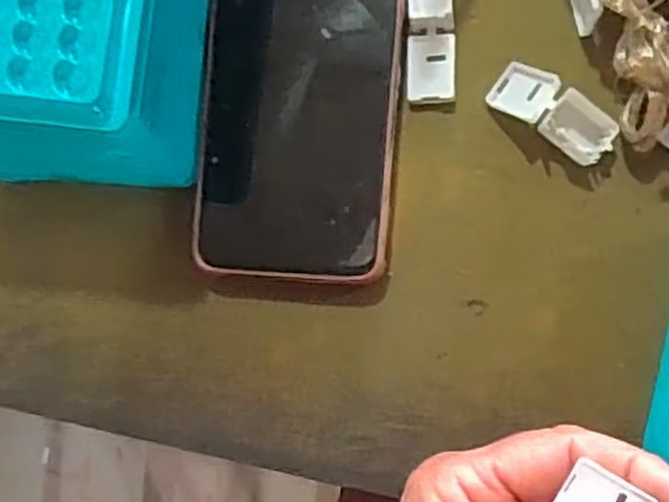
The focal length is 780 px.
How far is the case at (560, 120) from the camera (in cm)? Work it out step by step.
Opposite edges: (498, 77), (613, 151)
Physical span: about 5.3 cm
Apparent span = sqrt((613 - 498)^2 + (151 - 77)^2) = 137 px
Depth = focal length * physical span / apparent span = 780 * 5.3 / 137 = 30.2 cm
